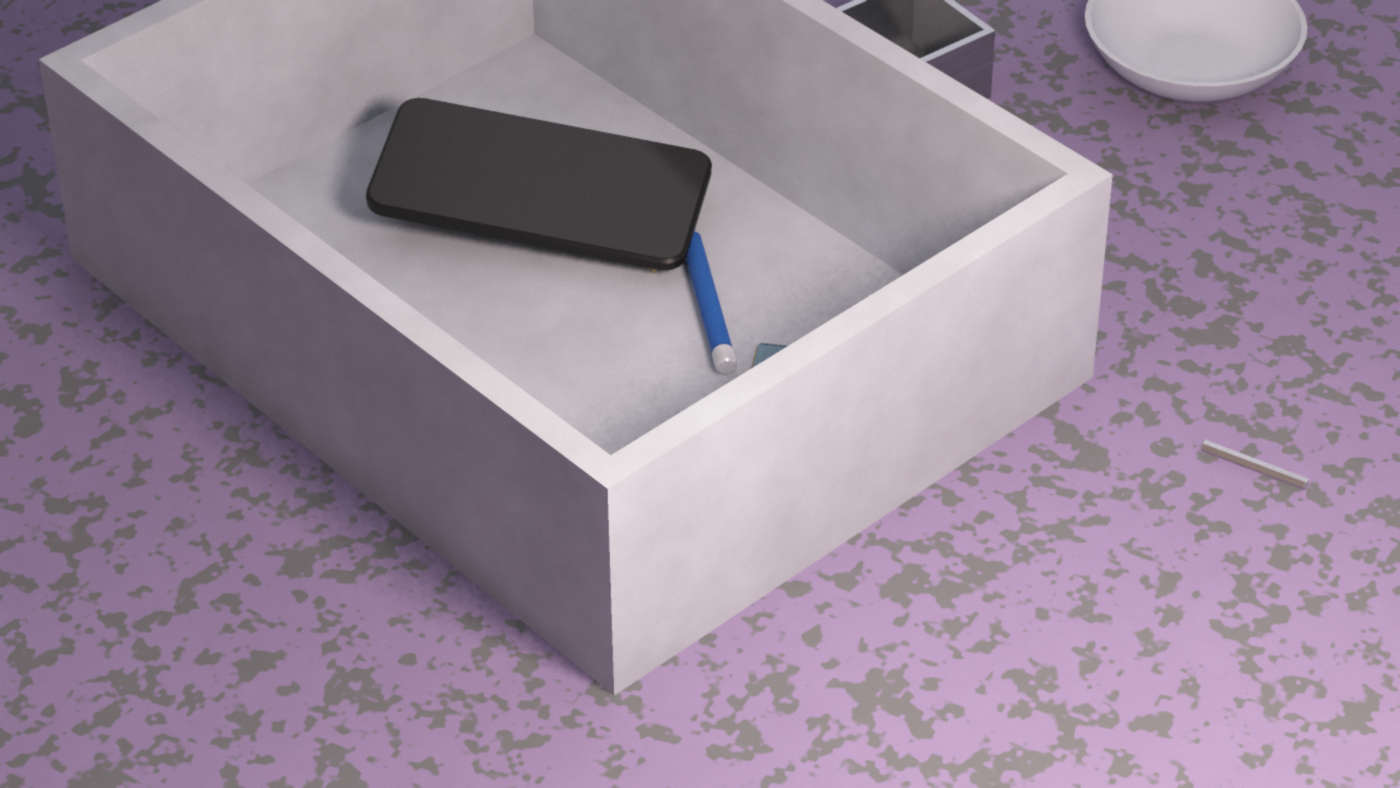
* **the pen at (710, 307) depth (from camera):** 1.58 m
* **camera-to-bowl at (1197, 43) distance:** 1.76 m
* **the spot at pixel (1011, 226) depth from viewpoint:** 1.46 m
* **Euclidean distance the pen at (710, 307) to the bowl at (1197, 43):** 0.34 m
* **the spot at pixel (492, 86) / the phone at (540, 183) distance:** 0.12 m
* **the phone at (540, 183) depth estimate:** 1.63 m
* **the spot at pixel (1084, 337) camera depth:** 1.54 m
